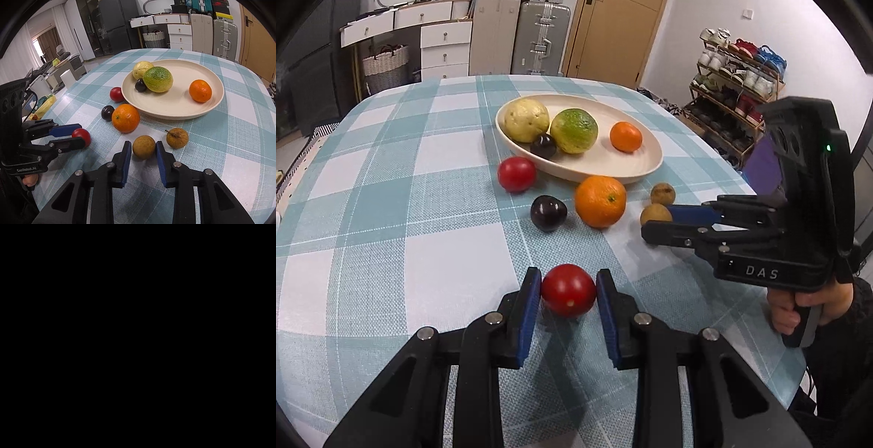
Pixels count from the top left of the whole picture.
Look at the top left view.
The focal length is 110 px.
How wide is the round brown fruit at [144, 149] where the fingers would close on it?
2.5 centimeters

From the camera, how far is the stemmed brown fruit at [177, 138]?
11.2 centimeters

